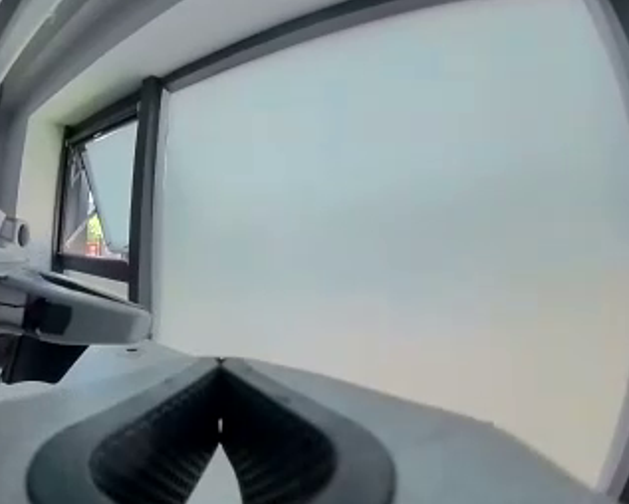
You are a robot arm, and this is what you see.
distance camera the surface at column 84, row 141
Measure in cm. -> 137.0 cm
Checking: how far is the surface at column 401, row 227 from my camera right now? Measure in cm. -> 85.1 cm
The surface at column 451, row 231 is how far from the camera? Measure in cm. -> 80.5 cm
Would the surface at column 161, row 217 be more than 170 cm from the camera in this shot? -> No
What's nearer the camera in this picture, the surface at column 137, row 151 or the surface at column 155, row 54? -> The surface at column 155, row 54
From the camera, how far is the surface at column 14, row 270? Measure in cm. -> 12.5 cm
